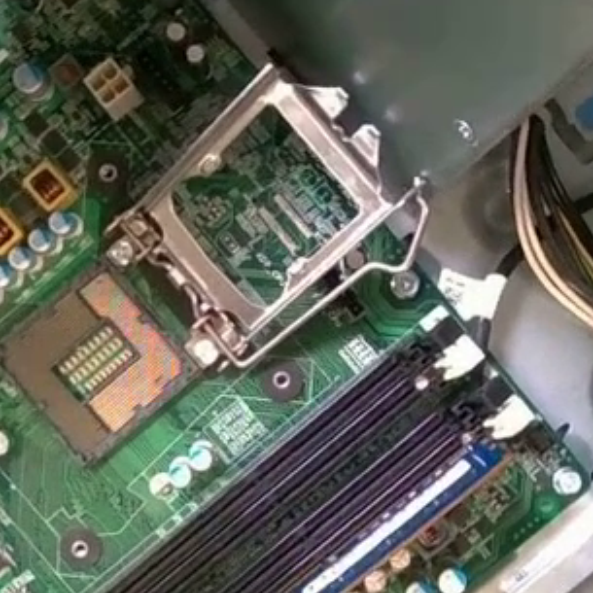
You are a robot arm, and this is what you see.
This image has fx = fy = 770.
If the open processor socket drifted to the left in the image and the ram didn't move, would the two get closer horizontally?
no
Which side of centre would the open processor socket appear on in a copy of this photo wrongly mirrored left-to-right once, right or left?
right
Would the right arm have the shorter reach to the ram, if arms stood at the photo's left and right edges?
yes
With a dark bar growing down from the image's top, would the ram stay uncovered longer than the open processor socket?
yes
